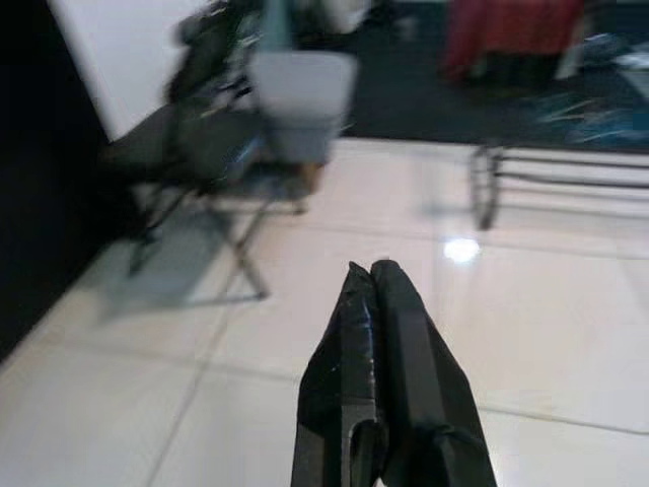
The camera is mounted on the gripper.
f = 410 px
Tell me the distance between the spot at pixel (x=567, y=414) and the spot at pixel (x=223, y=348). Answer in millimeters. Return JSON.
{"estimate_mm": 809}
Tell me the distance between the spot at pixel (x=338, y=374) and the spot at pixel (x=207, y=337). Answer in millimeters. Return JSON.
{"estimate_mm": 1117}
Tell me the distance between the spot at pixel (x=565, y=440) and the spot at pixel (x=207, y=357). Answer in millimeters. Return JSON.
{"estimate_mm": 826}
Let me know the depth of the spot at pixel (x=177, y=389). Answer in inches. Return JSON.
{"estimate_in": 39.4}
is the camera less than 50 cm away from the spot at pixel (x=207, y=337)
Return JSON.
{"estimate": false}
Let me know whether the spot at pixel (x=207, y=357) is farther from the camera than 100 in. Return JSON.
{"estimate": false}
